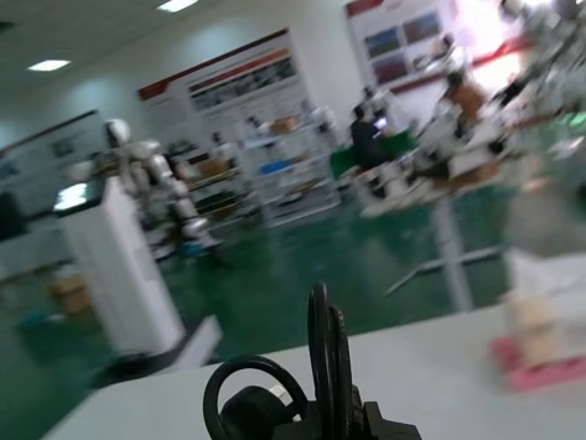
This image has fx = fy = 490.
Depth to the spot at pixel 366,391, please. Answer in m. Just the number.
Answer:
0.74
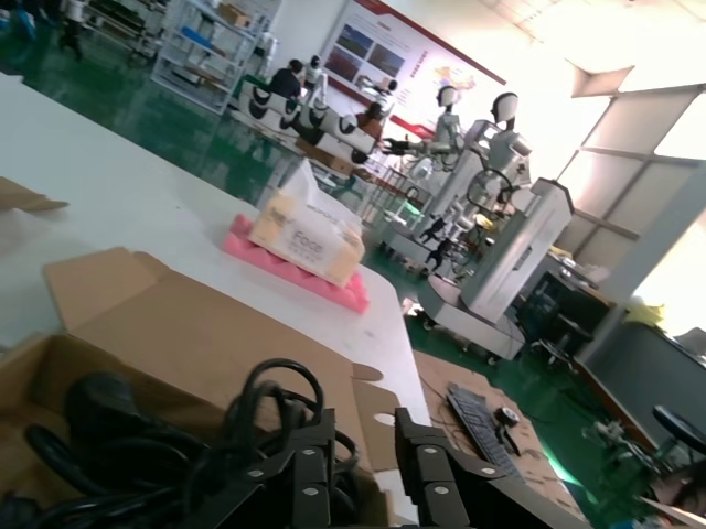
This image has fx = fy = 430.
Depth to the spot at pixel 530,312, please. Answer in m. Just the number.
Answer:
3.93
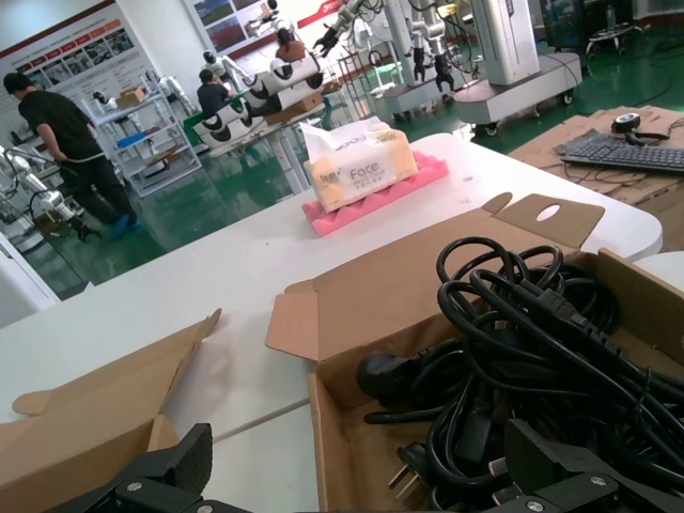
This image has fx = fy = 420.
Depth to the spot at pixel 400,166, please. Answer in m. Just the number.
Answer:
0.64
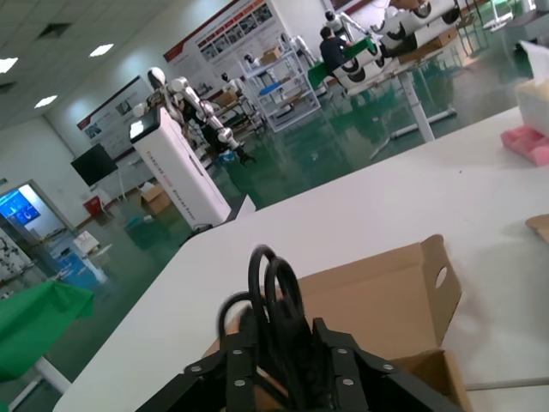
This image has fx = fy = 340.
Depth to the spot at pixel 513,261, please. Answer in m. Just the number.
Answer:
0.38
